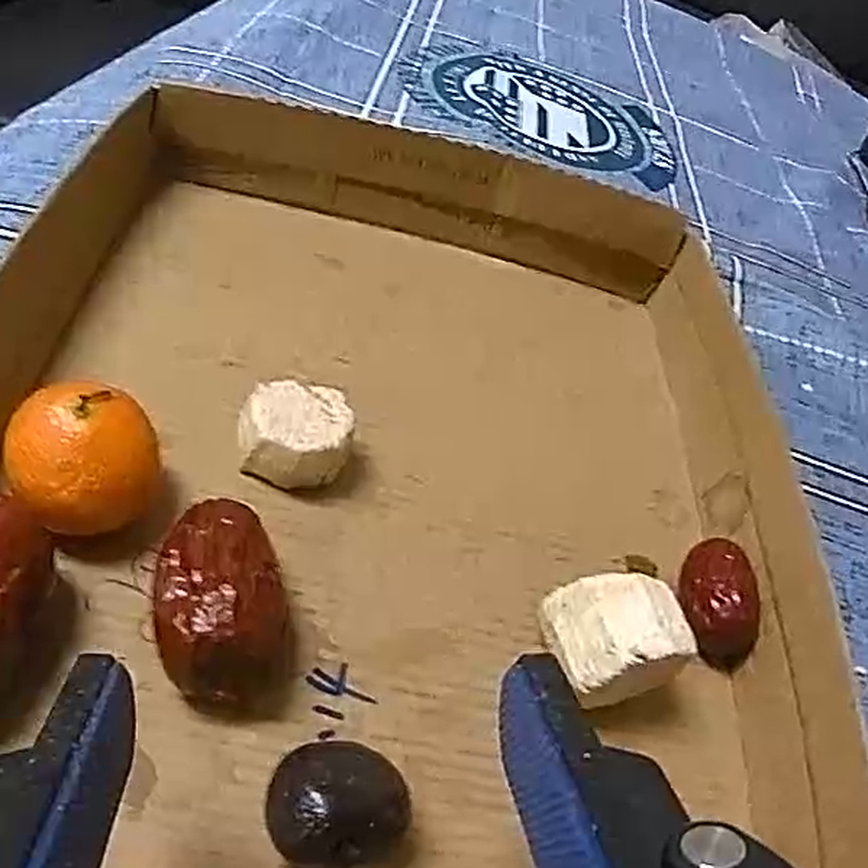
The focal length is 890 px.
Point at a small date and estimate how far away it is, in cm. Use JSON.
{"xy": [719, 599], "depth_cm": 20.1}
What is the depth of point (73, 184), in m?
0.24
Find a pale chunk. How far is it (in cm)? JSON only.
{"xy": [615, 638], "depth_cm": 17.4}
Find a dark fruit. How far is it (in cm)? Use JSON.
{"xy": [335, 804], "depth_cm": 14.6}
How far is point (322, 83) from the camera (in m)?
0.40
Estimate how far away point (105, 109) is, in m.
0.33
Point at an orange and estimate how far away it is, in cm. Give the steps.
Pixel: (81, 457)
Endpoints: (24, 398), (144, 518)
Size in the image = √((144 − 24)² + (518 − 398)²) = 170 px
True size ≈ 3.7 cm
Depth = focal length × true size ÷ size in the image = 890 × 3.7 ÷ 170 = 19.4 cm
